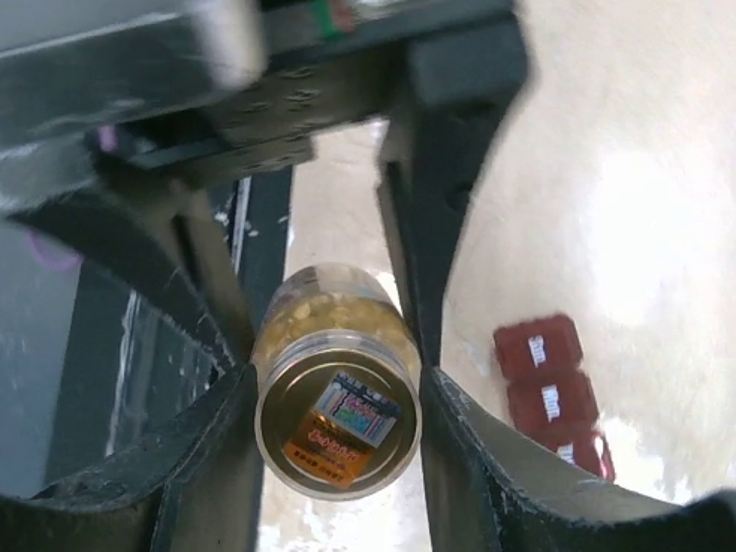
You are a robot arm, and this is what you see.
Input: Find out if pixel (x=362, y=445) is farther than 30 centimeters from the camera
(Y/N)
Output: N
Input: What's the distance to the cap @ (x=337, y=419) from the camera position in cm? Tell me briefly.
Output: Depth: 13.6 centimeters.
Input: What depth does the camera see pixel (x=362, y=353) at in cm? Tell me briefly.
Output: That's 13.6 centimeters.
Input: From this vantage point, how far off is pixel (x=669, y=270) in cm? Tell me briefly.
Output: Approximately 30.8 centimeters.
Input: Is pixel (x=401, y=112) nearer to the point the photo was taken from than pixel (x=138, y=349)? (Y/N)
Output: Y
Input: Quick one: depth of pixel (x=190, y=534) in cm? Tell me briefly.
Output: 7.6 centimeters, roughly.
Input: For this image, determine the depth of pixel (x=392, y=65). Give it in cm. Tell me briefly.
Output: Looks like 11.3 centimeters.
